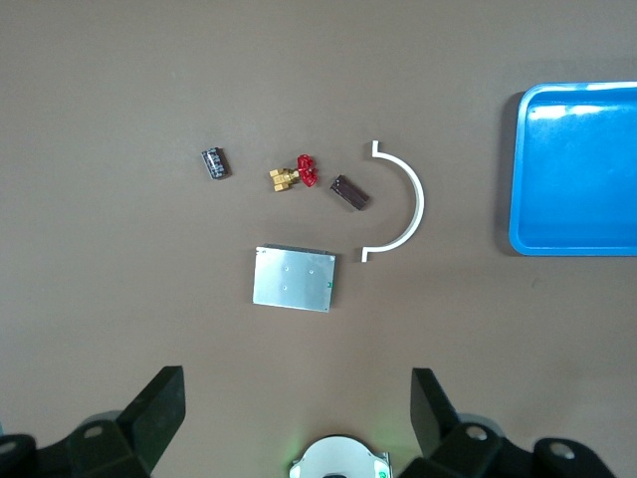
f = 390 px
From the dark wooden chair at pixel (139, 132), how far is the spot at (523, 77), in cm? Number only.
no dark wooden chair visible

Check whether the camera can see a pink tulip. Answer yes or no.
no

